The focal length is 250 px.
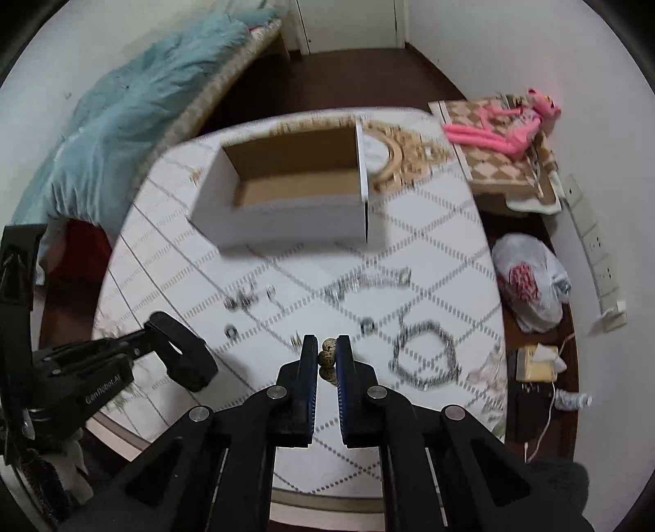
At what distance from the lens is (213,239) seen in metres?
0.270

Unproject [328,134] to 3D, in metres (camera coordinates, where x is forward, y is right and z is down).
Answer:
(0.261, 0.003, -0.168)

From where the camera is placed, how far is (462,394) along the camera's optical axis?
18.8cm

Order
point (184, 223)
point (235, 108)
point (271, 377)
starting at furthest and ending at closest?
point (235, 108) > point (184, 223) > point (271, 377)

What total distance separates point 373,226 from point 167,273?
0.884ft

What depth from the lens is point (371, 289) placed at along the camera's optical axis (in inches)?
9.52

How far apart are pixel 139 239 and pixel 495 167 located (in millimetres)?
854

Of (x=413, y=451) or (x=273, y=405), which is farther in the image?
(x=273, y=405)

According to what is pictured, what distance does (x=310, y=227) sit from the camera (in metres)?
0.244

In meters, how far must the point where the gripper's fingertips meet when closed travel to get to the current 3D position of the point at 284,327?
0.118

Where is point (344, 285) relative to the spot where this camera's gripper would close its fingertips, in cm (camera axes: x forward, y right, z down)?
(11.8, 1.8, -2.9)

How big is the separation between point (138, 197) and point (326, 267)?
1.354 ft

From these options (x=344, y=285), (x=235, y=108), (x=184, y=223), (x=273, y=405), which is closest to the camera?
(x=273, y=405)

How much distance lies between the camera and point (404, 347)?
21.6 centimetres

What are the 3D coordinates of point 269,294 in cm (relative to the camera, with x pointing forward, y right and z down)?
(25.6, -5.7, 1.6)

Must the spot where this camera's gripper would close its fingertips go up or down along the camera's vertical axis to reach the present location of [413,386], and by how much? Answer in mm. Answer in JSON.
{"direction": "down", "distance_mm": 60}

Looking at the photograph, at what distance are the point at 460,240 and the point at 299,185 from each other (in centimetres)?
20.4

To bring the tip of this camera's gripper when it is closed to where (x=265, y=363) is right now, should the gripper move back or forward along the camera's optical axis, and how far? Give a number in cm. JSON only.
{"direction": "forward", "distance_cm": 9.9}

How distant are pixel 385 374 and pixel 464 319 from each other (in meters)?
0.093

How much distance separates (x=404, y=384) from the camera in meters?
0.203

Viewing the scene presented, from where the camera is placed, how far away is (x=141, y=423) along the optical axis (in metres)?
0.214

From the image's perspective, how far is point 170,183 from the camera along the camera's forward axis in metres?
0.369

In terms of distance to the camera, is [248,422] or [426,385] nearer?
[248,422]

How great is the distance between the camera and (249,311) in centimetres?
25.2

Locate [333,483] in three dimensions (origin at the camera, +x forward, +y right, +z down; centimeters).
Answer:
(17.4, 0.7, 18.7)

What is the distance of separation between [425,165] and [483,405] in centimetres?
29.3

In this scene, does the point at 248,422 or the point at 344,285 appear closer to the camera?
the point at 248,422
